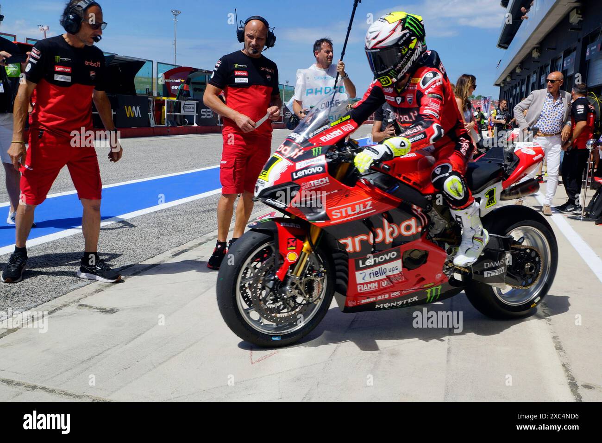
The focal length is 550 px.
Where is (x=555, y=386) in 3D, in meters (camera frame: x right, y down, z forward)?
(1.40, 0.91, 3.05)

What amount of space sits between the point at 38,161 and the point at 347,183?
9.01ft

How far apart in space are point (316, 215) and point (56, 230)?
13.9ft

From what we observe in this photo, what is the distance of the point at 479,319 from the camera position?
4102 millimetres

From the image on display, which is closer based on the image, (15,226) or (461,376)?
(461,376)

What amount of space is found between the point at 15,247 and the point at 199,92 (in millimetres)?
23538

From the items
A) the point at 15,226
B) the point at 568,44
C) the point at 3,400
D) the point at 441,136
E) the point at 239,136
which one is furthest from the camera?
the point at 568,44

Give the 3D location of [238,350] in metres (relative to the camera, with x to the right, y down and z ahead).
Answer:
(-0.39, 0.80, 3.44)

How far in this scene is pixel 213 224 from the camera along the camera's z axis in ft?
23.5

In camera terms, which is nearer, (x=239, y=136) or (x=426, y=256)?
(x=426, y=256)

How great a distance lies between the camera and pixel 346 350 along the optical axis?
348 cm

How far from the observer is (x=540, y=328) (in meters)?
3.95

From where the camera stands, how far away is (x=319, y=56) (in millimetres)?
7188

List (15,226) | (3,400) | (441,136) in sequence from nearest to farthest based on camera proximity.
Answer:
(3,400) → (441,136) → (15,226)

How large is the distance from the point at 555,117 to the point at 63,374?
805 cm

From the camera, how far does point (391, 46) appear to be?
133 inches

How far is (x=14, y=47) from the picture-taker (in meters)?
6.43

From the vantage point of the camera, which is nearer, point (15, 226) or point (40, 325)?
point (40, 325)

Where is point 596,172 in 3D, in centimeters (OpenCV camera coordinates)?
(572, -95, 1073)

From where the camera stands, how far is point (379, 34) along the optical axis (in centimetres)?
339

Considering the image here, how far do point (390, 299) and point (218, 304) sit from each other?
1097mm

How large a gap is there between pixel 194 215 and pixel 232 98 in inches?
109

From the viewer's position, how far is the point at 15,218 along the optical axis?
6.41m
